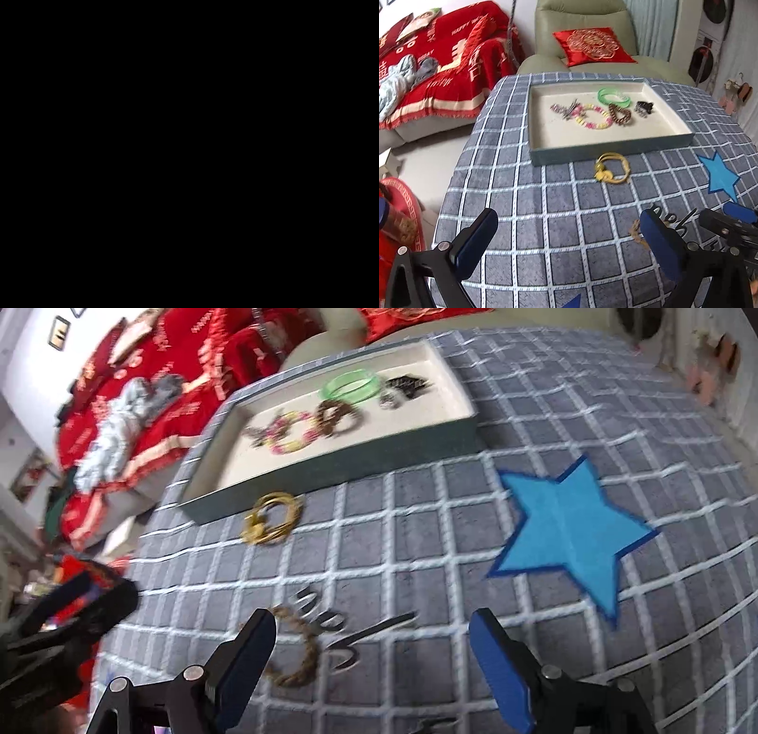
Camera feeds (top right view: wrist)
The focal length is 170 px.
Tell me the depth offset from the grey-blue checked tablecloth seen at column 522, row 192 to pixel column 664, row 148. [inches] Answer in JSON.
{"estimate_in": 1.9}

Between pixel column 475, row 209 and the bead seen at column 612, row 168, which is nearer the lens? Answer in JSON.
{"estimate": "pixel column 475, row 209"}

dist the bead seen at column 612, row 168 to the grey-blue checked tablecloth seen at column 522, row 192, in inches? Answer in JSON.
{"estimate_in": 5.0}

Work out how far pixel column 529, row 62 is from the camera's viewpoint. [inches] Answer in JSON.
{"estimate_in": 28.8}

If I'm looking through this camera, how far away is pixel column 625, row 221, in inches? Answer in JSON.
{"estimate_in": 7.3}

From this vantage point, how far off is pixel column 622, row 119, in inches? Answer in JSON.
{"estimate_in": 11.5}

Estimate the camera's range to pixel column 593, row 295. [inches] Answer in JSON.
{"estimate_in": 5.0}

